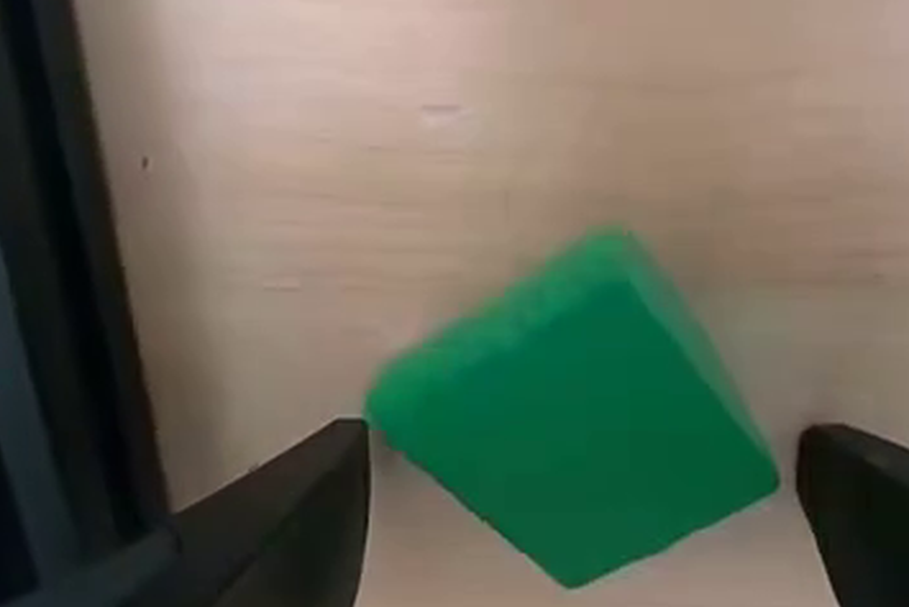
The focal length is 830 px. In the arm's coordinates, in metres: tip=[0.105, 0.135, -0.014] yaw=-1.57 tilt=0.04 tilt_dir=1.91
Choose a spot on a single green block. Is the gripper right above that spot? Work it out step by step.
Single green block: pixel (577, 405)
Going straight down, the gripper lands at: (587, 471)
Error right in the image ≈ -0.003 m
Error up in the image ≈ 0.018 m
Image right, in the arm's axes = (cos(yaw), sin(yaw)) = (cos(-1.57), sin(-1.57)) = (0.001, -1.000)
Image up, in the arm's axes = (-sin(yaw), cos(yaw)) = (1.000, 0.001)
Move = error right · image right + error up · image up = -0.003 · (0.001, -1.000) + 0.018 · (1.000, 0.001) = (0.018, 0.003) m
New position = tip + move = (0.105, 0.135) + (0.018, 0.003) = (0.123, 0.138) m
Distance to move = √(0.018² + 0.003²) = 0.018 m
Lined up (within 0.02 m)? 0.018 < 0.02, so yes
